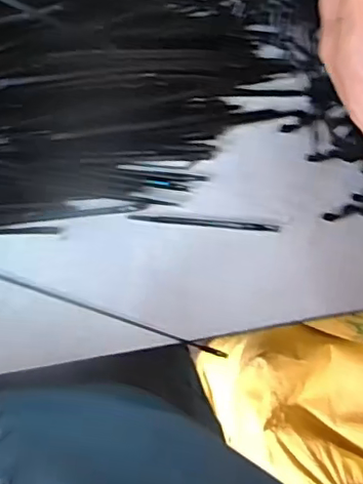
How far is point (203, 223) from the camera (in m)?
0.37
